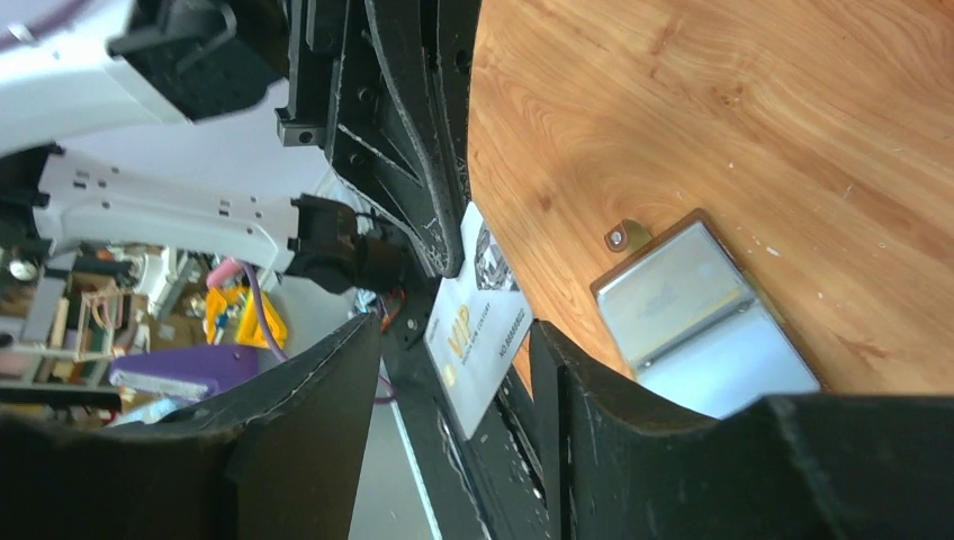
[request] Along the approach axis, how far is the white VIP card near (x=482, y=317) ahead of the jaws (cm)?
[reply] 1.6 cm
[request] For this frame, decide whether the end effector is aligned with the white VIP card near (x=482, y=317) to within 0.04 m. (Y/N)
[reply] Y
